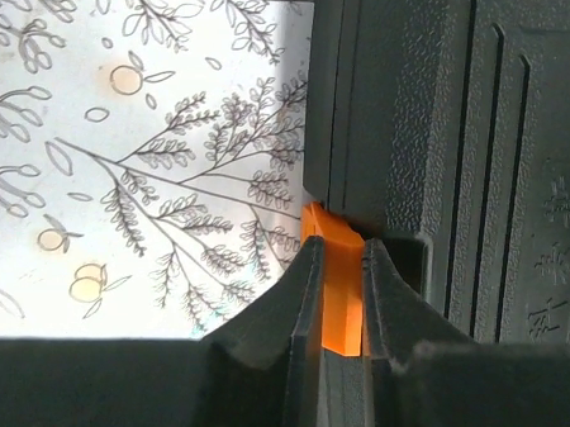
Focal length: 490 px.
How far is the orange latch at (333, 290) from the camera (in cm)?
14.9
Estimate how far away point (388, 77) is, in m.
0.127
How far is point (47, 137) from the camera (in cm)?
14.4
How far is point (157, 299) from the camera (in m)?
0.173
